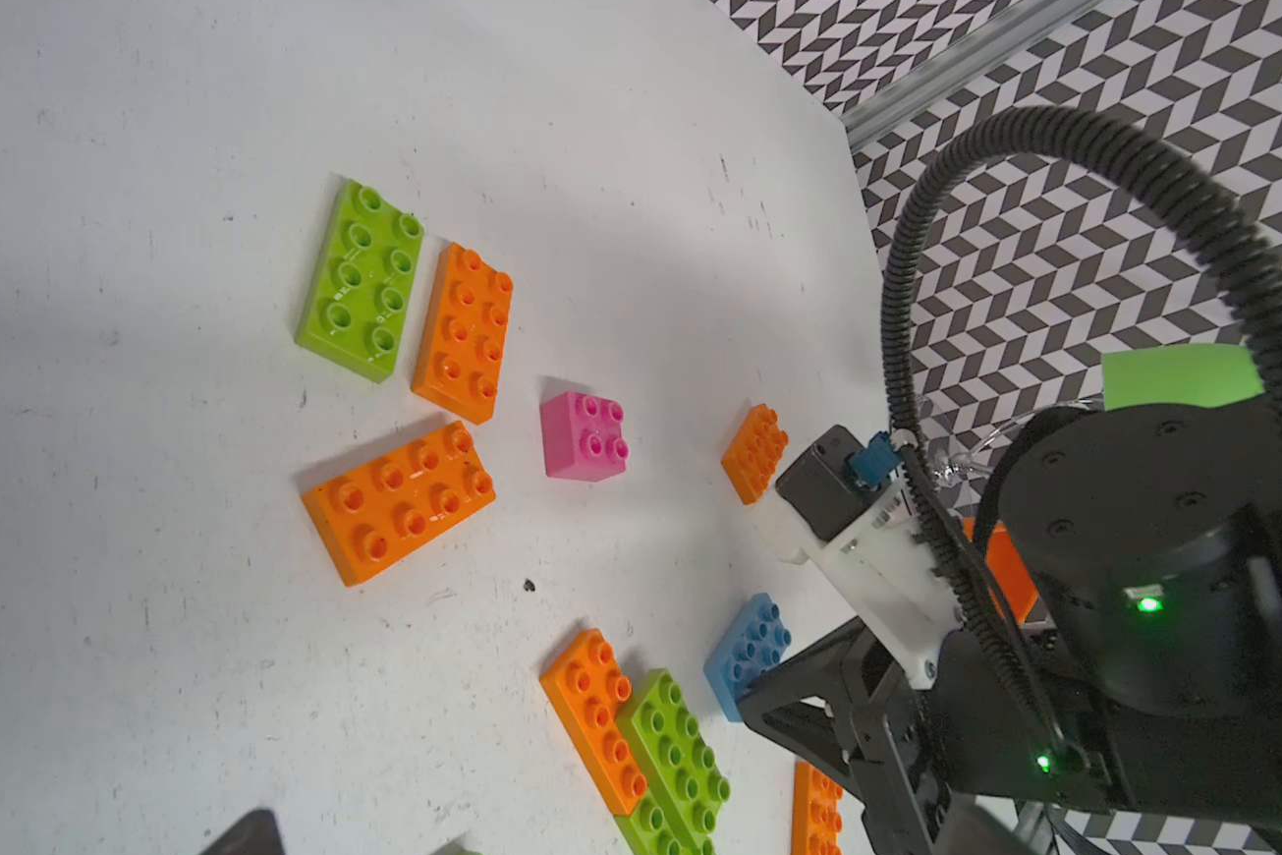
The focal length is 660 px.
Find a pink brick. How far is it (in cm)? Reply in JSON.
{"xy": [585, 451], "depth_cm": 28.0}
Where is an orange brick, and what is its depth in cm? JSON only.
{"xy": [409, 496], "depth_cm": 22.6}
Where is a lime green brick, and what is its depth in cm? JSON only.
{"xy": [350, 320], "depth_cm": 22.2}
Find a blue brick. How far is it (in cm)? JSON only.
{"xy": [750, 653], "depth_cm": 35.3}
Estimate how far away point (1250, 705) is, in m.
0.175
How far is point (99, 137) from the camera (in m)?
0.192
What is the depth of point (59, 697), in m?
0.157
